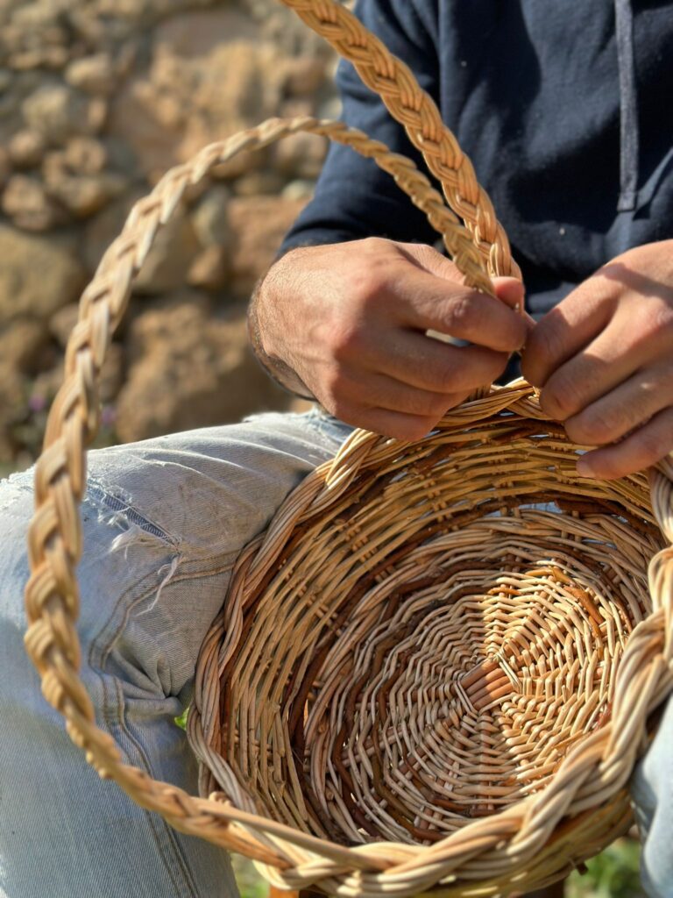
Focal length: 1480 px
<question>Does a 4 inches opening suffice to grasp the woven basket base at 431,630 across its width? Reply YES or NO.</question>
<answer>NO</answer>
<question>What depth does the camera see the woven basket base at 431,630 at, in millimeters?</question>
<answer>667</answer>
